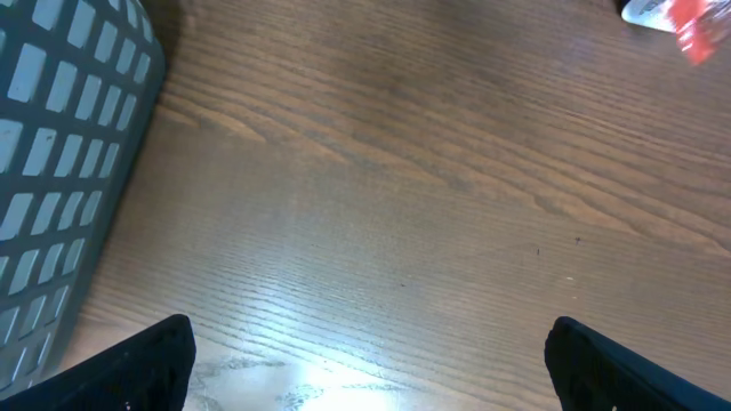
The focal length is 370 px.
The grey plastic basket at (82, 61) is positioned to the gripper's left.
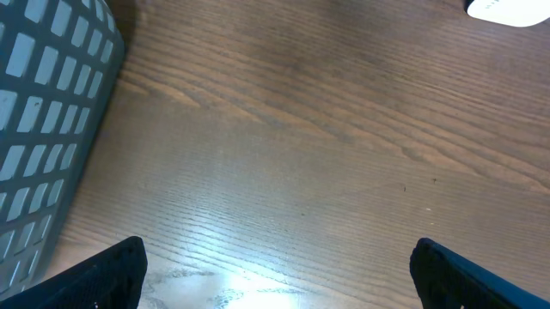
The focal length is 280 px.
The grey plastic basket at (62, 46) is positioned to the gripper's left.
